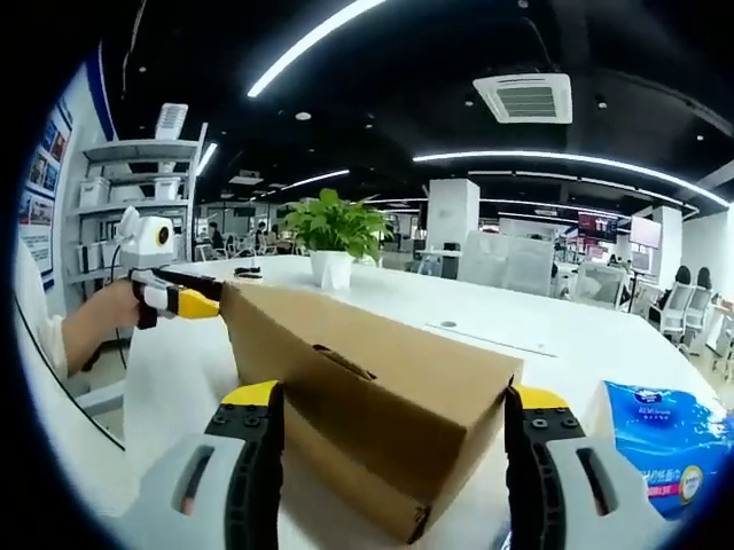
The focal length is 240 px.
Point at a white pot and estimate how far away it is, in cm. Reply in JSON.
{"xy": [333, 266], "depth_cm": 78.6}
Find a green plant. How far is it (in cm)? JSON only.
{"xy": [327, 222], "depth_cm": 72.5}
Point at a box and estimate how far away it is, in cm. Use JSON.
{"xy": [393, 403], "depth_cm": 8.2}
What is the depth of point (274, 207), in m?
5.608
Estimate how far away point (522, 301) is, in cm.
76.5
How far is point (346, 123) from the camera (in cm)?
299.4
